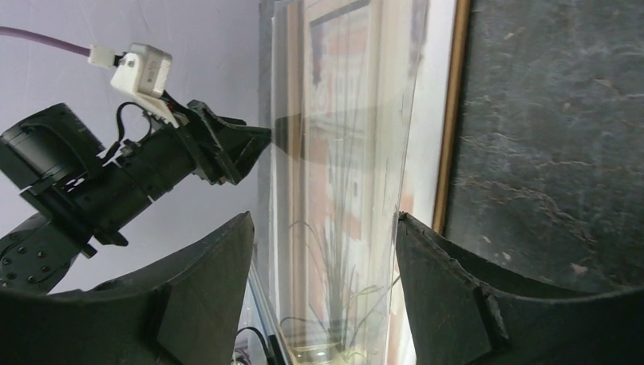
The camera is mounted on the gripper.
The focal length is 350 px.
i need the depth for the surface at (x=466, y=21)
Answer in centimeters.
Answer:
13.7 centimeters
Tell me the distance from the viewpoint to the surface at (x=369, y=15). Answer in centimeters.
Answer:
20.1 centimeters
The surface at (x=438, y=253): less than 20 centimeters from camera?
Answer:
yes
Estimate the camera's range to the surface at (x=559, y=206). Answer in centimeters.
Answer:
11.0 centimeters
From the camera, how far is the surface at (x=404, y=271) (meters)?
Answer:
0.131 meters
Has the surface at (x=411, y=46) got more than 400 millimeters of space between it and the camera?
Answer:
no
